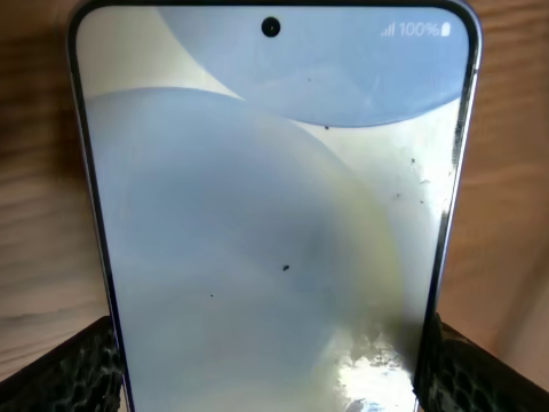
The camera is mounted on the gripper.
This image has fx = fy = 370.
- nearest pick (point [63, 222], point [294, 54]): point [294, 54]
- point [406, 63] camera distance: 0.064 metres
- point [376, 256] depth (from camera): 0.077 metres
- point [396, 247] range from camera: 0.076 metres
- point [156, 303] distance to camera: 0.081 metres
- dist point [63, 222] to point [406, 63]: 0.111 metres
- spatial distance point [376, 256] to point [294, 54]: 0.043 metres
- point [112, 47] to point [396, 247] straight line: 0.065 metres
